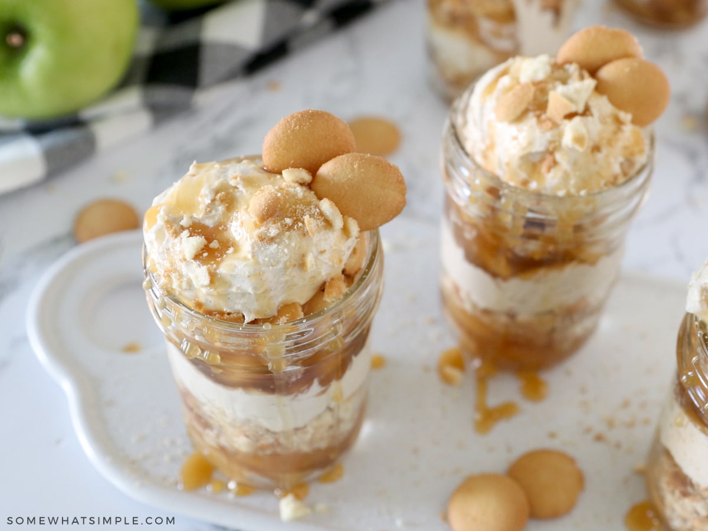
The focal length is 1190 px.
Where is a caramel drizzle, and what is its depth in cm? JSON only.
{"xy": [481, 401], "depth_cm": 52.2}
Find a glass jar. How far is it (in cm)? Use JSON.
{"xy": [526, 259], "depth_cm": 47.4}
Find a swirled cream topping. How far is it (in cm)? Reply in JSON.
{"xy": [245, 239], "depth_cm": 40.4}
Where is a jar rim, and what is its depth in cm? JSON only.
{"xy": [287, 325], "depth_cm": 40.6}
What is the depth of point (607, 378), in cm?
52.9
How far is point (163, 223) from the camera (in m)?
0.411
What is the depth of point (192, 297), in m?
0.412
